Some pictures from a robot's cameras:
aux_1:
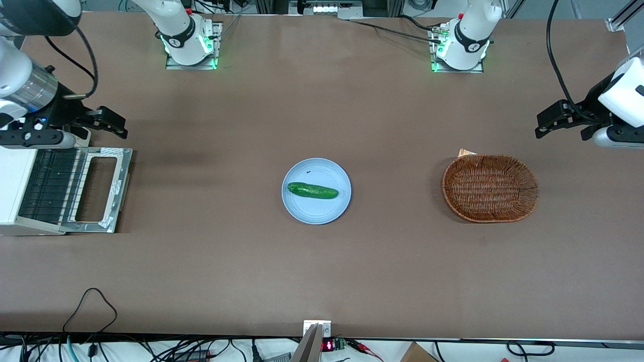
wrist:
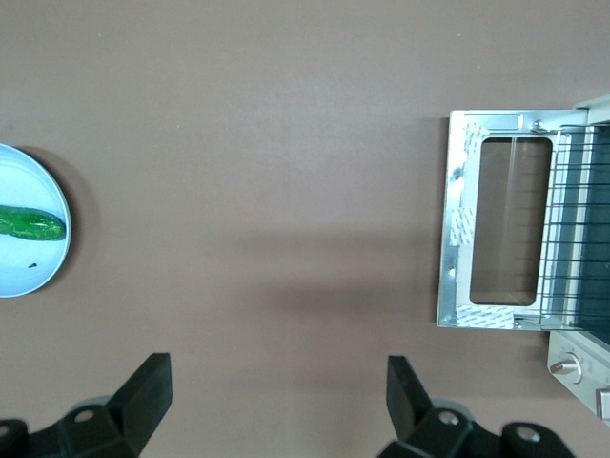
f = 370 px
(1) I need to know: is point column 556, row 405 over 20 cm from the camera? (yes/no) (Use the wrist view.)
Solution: Yes
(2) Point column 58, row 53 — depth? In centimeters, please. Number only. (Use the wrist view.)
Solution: 51.4
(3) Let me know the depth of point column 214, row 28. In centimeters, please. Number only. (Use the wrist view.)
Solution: 49.9
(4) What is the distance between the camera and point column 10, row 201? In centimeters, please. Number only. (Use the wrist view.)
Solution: 54.4
